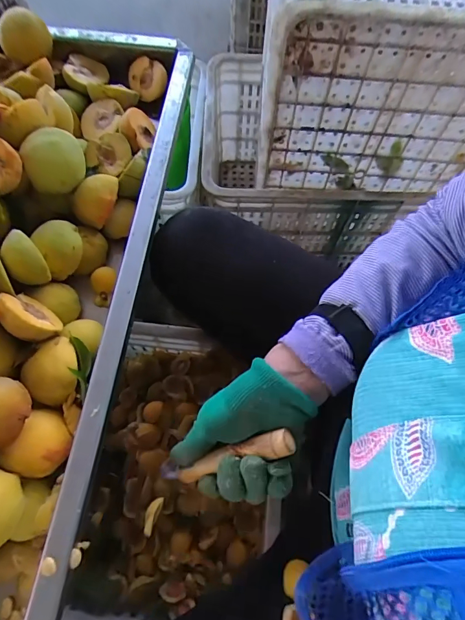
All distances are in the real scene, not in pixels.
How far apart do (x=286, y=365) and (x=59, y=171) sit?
11.64 inches

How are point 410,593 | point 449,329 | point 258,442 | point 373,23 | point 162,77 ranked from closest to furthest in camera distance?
point 410,593 < point 449,329 < point 258,442 < point 373,23 < point 162,77

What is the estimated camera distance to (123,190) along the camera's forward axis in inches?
16.84

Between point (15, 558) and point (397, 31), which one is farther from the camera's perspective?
point (397, 31)

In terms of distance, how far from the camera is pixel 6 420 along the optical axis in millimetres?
304

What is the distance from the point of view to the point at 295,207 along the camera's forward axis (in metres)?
0.646

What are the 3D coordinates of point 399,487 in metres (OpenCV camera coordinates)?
(0.093, 0.098, 0.215)

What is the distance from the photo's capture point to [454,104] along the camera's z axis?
50.3cm

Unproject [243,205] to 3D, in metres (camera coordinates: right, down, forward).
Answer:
(0.019, -0.173, 0.640)

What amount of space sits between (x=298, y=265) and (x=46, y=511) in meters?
0.338

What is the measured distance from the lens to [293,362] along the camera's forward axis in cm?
31.5

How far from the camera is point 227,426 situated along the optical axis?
308mm

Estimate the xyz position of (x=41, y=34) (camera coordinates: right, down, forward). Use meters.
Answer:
(-0.238, -0.344, 0.485)

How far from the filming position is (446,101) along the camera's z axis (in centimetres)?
50.0

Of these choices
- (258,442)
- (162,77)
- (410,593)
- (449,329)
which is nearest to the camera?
(410,593)

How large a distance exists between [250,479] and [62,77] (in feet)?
1.706

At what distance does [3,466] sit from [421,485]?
1.021ft

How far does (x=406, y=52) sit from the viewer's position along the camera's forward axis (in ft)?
1.459

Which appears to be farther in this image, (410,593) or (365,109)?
(365,109)

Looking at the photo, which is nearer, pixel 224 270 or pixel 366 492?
pixel 366 492

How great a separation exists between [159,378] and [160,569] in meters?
0.231

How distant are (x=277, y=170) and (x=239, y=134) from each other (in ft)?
0.826

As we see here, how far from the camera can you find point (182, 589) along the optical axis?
0.450m
